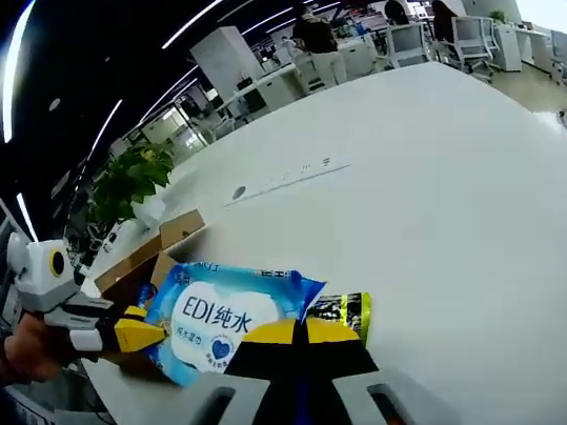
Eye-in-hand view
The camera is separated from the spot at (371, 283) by 20.7 cm.
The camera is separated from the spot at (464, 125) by 28.0 cm.
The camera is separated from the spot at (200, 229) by 48.1 cm.
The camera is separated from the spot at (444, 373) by 10.8 cm.
